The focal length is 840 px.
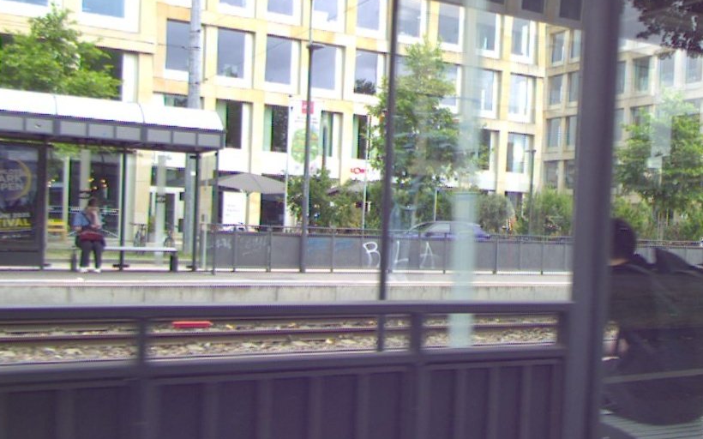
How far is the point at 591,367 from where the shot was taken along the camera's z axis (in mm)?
2515

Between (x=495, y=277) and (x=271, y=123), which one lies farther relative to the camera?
(x=271, y=123)

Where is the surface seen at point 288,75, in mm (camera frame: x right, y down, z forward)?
(-3445, -7856, 48771)

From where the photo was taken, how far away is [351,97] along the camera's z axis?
50.1 meters

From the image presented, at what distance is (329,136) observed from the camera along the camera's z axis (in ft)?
164

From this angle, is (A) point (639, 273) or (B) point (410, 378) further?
(B) point (410, 378)

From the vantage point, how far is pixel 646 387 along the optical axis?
9.74 ft

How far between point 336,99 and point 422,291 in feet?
118

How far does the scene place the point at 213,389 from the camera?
17.3 ft

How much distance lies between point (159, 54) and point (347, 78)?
35.1ft

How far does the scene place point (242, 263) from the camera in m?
17.6

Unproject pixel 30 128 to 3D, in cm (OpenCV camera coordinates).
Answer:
(-510, -139, 1421)

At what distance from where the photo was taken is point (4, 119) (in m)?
14.1

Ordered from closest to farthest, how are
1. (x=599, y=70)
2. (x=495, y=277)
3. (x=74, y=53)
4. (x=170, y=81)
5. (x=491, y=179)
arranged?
(x=599, y=70) < (x=495, y=277) < (x=74, y=53) < (x=170, y=81) < (x=491, y=179)

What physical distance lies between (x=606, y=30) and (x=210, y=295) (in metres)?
11.1

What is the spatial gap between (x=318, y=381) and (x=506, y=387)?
4.17 feet

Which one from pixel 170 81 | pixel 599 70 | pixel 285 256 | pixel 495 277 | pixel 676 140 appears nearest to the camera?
pixel 599 70

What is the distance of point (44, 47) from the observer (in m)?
27.6

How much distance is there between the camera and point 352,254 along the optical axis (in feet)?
61.4

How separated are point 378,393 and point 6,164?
1228cm

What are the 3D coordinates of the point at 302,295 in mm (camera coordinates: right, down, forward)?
(-762, 1169, 13546)

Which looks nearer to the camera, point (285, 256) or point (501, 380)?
point (501, 380)

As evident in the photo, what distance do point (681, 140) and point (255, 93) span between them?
2302cm
